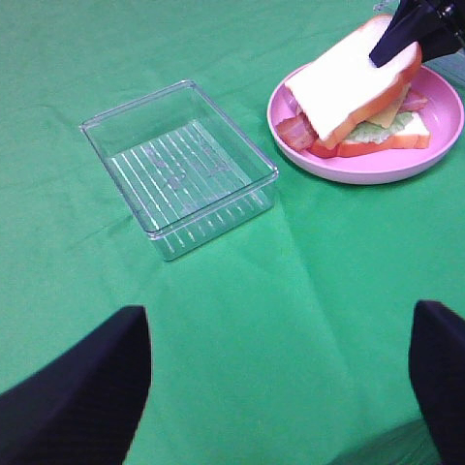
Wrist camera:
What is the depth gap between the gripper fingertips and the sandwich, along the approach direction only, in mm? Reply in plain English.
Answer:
375mm more.
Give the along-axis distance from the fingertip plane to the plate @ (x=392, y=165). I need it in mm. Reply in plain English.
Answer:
381mm more.
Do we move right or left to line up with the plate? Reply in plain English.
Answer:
Going by the photo, right.
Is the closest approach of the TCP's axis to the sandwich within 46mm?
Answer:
no
